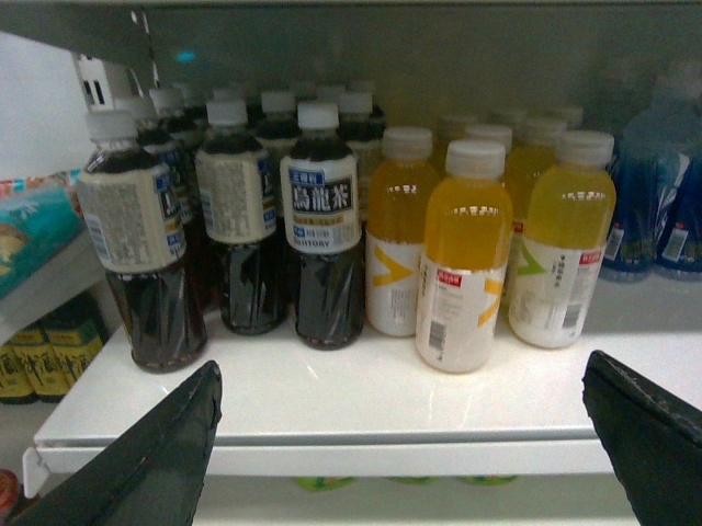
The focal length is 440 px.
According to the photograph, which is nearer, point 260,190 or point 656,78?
point 260,190

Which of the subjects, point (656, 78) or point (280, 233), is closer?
point (280, 233)

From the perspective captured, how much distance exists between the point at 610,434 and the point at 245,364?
0.342 metres

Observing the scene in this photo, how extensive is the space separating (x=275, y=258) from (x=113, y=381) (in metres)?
0.174

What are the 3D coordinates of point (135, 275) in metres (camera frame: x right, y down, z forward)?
(-0.165, 0.002, 0.320)

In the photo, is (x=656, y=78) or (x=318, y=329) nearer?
(x=318, y=329)

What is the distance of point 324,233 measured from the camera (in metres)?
0.338

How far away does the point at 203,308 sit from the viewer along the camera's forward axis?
1.426 ft

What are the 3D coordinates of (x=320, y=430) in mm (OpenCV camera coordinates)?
(-30, 120, 332)

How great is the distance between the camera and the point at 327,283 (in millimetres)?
360

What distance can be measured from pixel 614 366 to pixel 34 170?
670mm

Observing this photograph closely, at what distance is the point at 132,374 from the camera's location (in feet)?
1.250

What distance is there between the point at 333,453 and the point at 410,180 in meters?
0.217

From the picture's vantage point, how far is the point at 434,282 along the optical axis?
328 mm

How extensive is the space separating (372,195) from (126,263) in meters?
0.194

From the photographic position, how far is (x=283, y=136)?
394mm

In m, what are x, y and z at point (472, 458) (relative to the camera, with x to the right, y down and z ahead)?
(0.083, 0.139, 0.325)

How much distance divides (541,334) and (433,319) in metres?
0.109

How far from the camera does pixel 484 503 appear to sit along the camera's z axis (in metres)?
0.539

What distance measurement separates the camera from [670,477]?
0.072m

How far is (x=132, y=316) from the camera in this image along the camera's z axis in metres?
0.340
